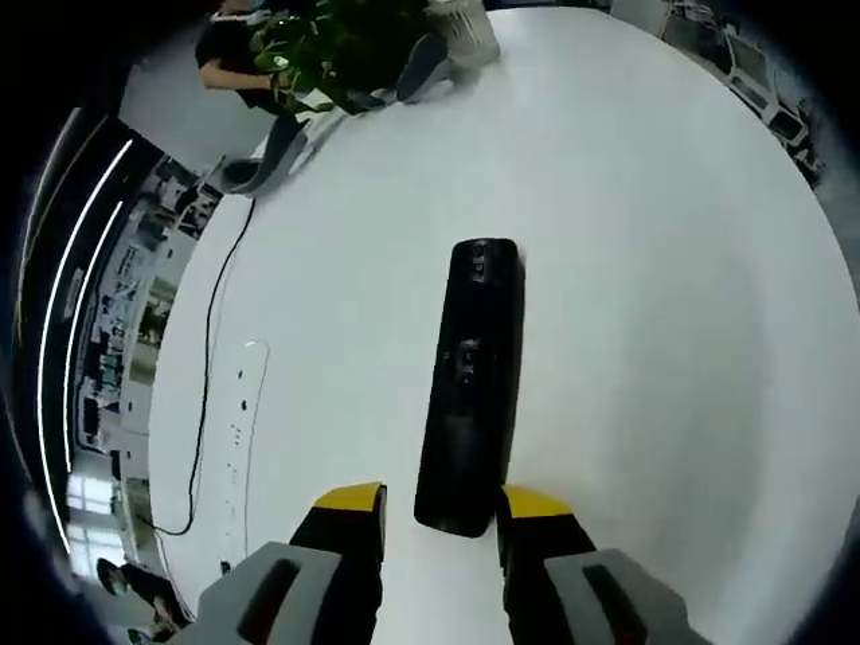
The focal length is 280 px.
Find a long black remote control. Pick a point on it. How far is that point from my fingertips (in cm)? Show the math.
Where the fingertips would meet: pixel (438, 453), depth ≈ 12.4 cm
Long black remote control: pixel (469, 387), depth ≈ 13.0 cm
Ahead = object depth - fingertip depth = 13.0 - 12.4 = 0.6 cm
Right of the fingertips ≈ 1.4 cm
Down from the fingertips ≈ -3.0 cm
Total distance = sqrt(ahead^2 + right^2 + down^2) = sqrt(0.6^2 + 1.4^2 + (-3.0)^2) = 3.4 cm
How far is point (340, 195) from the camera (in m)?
0.247
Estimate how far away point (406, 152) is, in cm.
23.0
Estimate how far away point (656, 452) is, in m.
0.103
